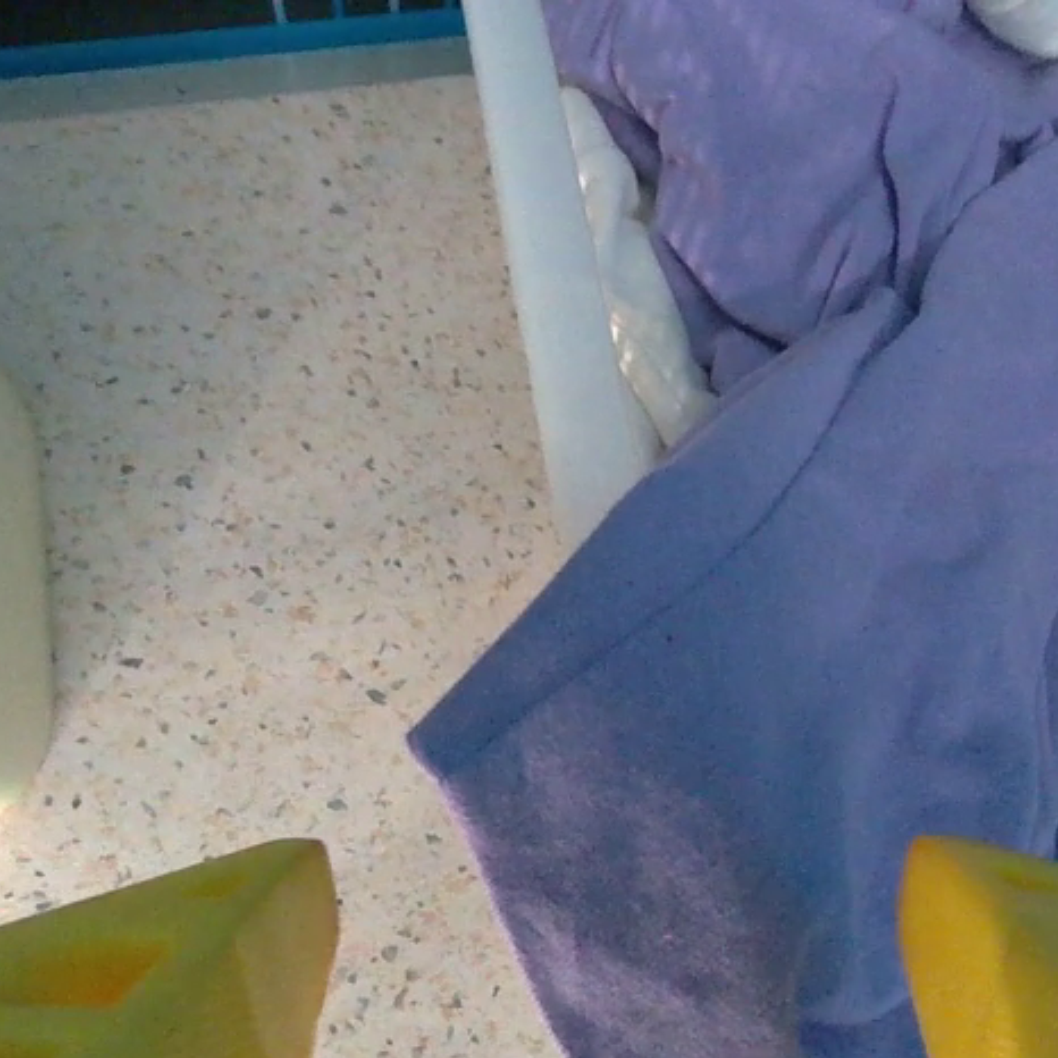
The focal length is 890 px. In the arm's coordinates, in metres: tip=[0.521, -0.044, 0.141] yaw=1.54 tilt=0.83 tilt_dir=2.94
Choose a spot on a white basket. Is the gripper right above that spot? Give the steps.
White basket: at (532, 250)
Spot straight below the gripper: (586, 884)
Offset right in the image ≈ -0.010 m
Offset up in the image ≈ 0.091 m
Image right, in the arm's axes = (cos(yaw), sin(yaw)) = (cos(1.54), sin(1.54)) = (0.031, 1.000)
Image up, in the arm's axes = (-sin(yaw), cos(yaw)) = (-1.000, 0.031)
Move = offset right × image right + offset up × image up = -0.010 × (0.031, 1.000) + 0.091 × (-1.000, 0.031) = (-0.091, -0.007) m
Goal = tip + move = (0.521, -0.044) + (-0.091, -0.007) = (0.430, -0.051) m
Length of the move = √((-0.091)² + (-0.007)²) = 0.091 m
Lined up (within 0.02 m)? 0.091 ≥ 0.02, so no
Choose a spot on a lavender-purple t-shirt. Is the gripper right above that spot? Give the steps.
Lavender-purple t-shirt: at (895, 568)
Spot straight below the gripper: (586, 884)
Offset right in the image ≈ 0.064 m
Offset up in the image ≈ 0.056 m
Image right, in the arm's axes = (cos(yaw), sin(yaw)) = (cos(1.54), sin(1.54)) = (0.031, 1.000)
Image up, in the arm's axes = (-sin(yaw), cos(yaw)) = (-1.000, 0.031)
Move = offset right × image right + offset up × image up = 0.064 × (0.031, 1.000) + 0.056 × (-1.000, 0.031) = (-0.054, 0.066) m
Goal = tip + move = (0.521, -0.044) + (-0.054, 0.066) = (0.467, 0.022) m
Length of the move = √((-0.054)² + 0.066²) = 0.085 m
Lined up (within 0.02 m)? 0.085 ≥ 0.02, so no
